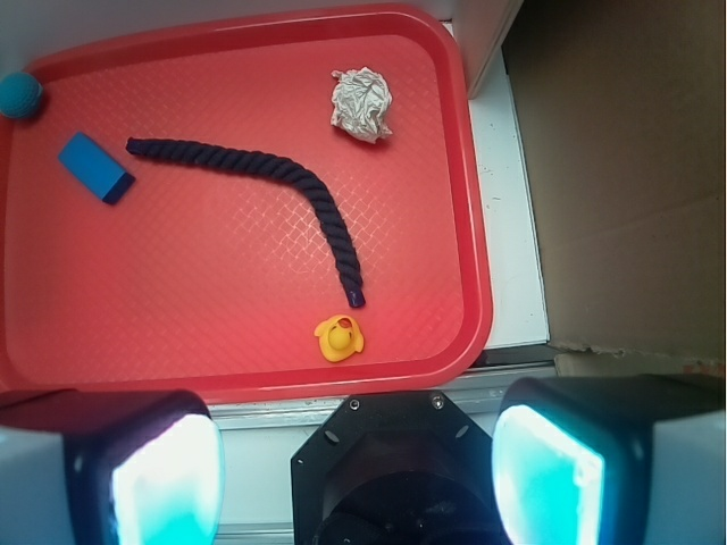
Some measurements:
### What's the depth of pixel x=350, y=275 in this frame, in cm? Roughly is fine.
28 centimetres

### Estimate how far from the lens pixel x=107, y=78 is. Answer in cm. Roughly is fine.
32 centimetres

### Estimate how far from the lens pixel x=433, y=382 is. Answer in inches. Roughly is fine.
11 inches

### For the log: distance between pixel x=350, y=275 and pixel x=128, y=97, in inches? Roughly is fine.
10 inches

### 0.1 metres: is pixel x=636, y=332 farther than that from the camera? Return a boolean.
true

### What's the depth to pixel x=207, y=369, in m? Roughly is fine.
0.29 metres

